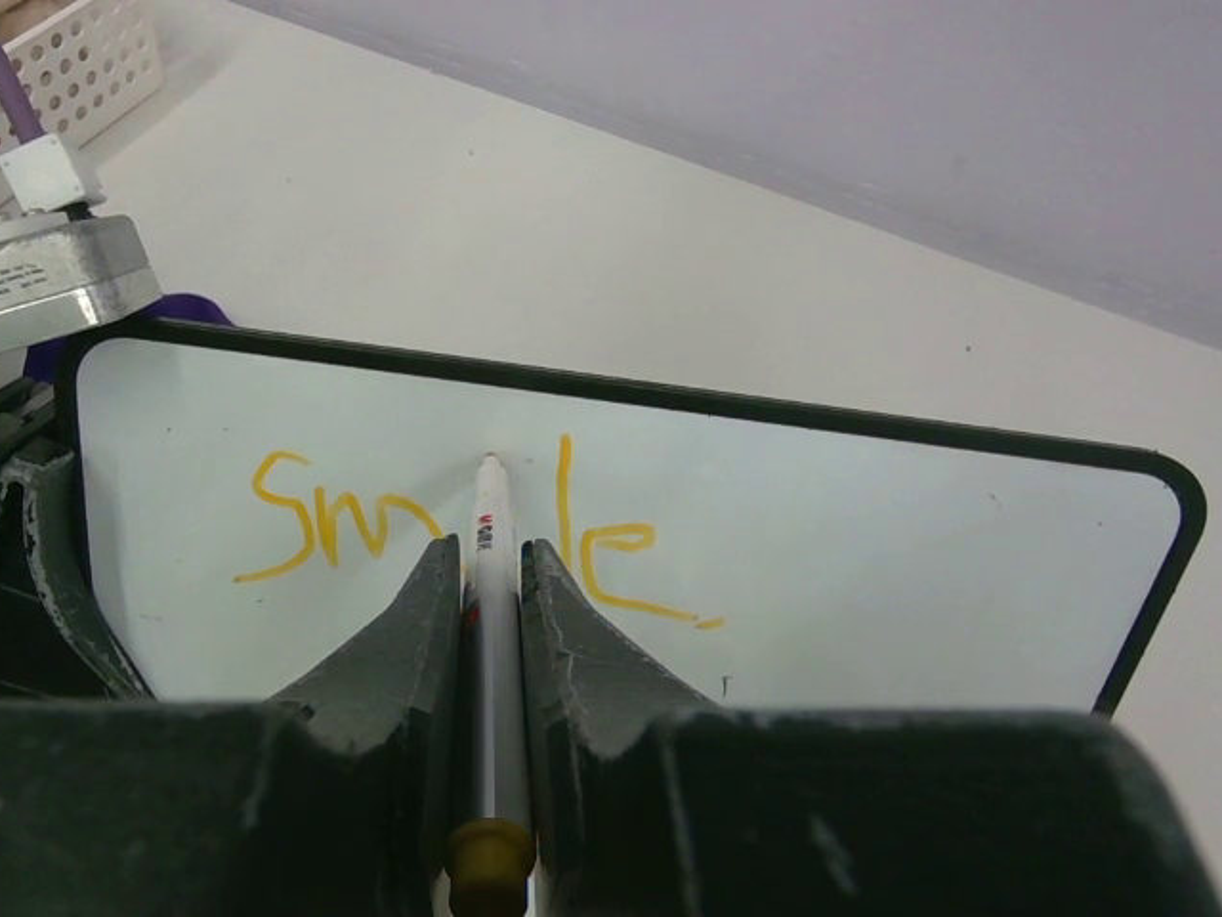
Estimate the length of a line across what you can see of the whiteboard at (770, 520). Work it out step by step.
Actual span ≈ 29.9 cm
Opposite edges: (85, 509), (1199, 527)
Span in pixels = √((1199 - 85)² + (527 - 509)²) = 1114 px
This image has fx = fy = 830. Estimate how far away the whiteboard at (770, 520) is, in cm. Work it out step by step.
Distance = focal length · actual span / span in pixels = 830 · 29.9 / 1114 = 22.3 cm
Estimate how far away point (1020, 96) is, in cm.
46.7
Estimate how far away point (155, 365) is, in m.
0.213
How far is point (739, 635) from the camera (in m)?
0.227
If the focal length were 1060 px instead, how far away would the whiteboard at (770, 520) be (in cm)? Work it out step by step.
Distance = focal length · actual span / span in pixels = 1060 · 29.9 / 1114 = 28.5 cm
